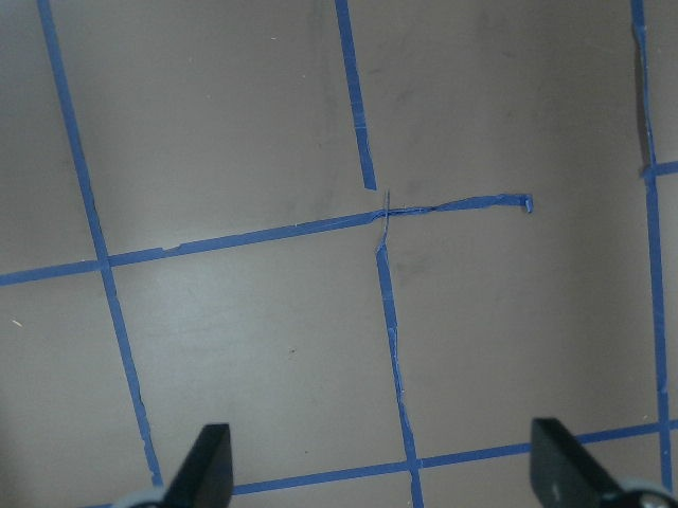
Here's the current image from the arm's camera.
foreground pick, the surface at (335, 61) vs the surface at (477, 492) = The surface at (335, 61).
